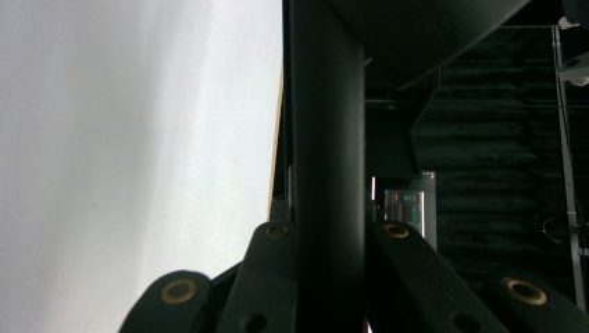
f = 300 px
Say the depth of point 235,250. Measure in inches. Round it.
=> 13in
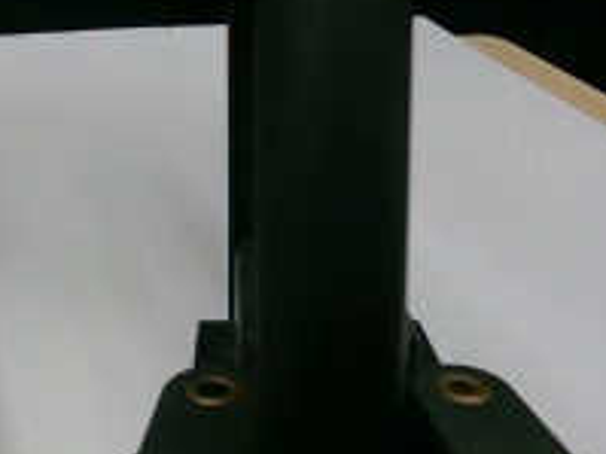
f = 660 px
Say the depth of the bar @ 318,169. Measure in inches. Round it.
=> 2in
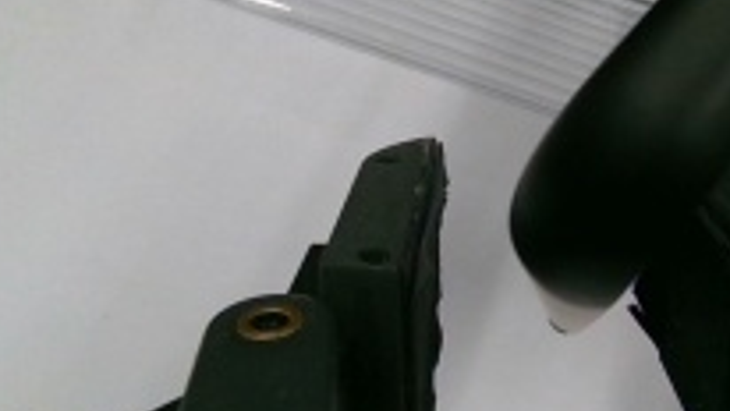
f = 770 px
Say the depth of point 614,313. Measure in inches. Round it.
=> 11in
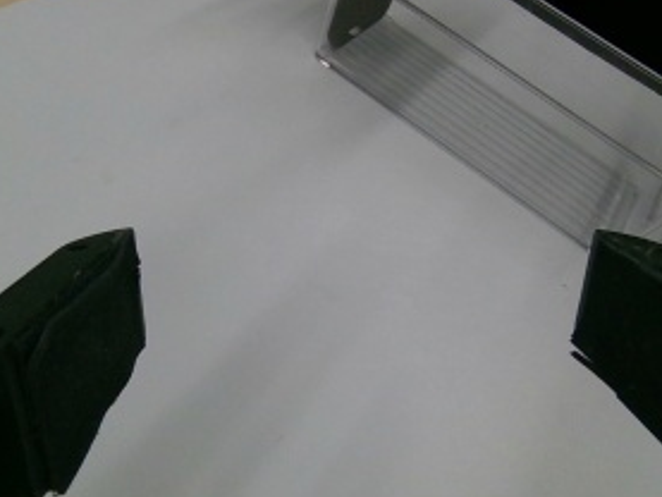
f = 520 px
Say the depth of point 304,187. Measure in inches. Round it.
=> 12in
